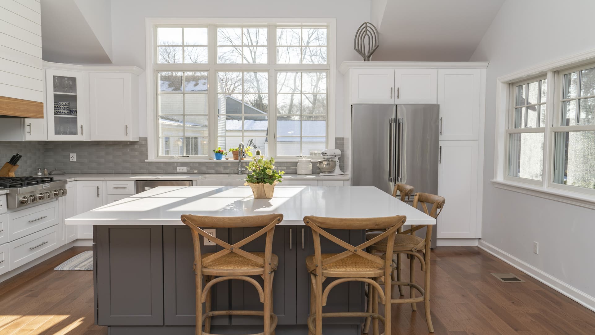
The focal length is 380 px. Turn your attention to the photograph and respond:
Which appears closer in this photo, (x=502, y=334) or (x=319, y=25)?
(x=502, y=334)

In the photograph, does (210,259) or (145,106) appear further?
(145,106)

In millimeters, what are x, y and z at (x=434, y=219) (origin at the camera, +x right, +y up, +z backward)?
(793, -301, -2186)

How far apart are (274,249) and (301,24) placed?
3876 mm

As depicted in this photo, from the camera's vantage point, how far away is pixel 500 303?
311 centimetres

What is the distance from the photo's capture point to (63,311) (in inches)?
116

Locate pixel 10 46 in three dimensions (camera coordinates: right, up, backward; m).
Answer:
(-2.77, 1.16, -3.62)

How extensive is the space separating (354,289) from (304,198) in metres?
0.79

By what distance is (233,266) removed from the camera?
212 cm

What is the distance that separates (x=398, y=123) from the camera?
457 cm

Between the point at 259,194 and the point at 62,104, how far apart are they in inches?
135

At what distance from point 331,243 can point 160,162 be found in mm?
3664

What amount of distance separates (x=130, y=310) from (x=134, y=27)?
4.19 m

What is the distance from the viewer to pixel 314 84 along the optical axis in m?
5.43

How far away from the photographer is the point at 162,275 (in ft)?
8.02

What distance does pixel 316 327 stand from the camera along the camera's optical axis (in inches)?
82.0

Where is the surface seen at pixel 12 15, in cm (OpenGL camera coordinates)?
(-276, 147, -364)

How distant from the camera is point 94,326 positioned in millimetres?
2701

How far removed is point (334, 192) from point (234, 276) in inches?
56.8

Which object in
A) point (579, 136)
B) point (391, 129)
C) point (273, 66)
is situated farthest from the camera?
point (273, 66)

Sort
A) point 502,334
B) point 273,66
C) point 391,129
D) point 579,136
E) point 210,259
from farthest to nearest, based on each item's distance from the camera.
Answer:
point 273,66, point 391,129, point 579,136, point 502,334, point 210,259

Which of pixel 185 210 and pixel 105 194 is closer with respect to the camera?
pixel 185 210

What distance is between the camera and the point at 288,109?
545 cm
